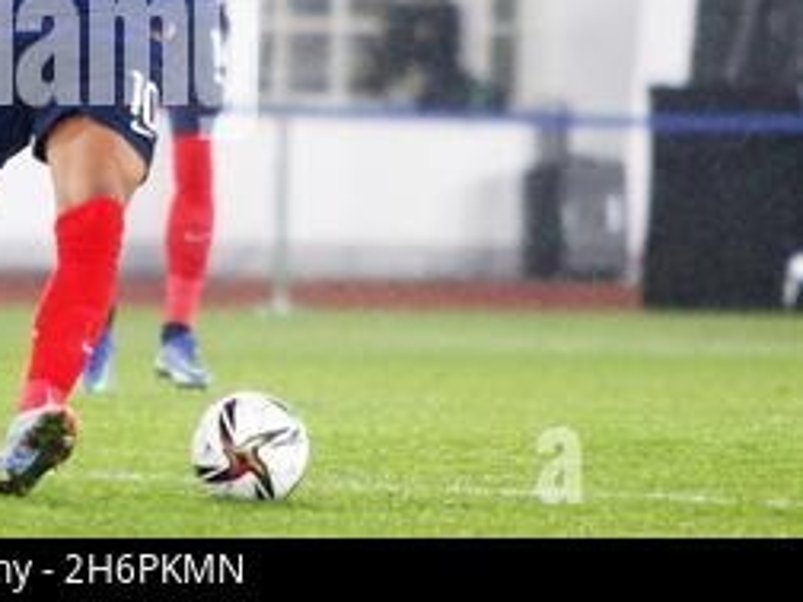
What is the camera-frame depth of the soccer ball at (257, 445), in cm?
907.8
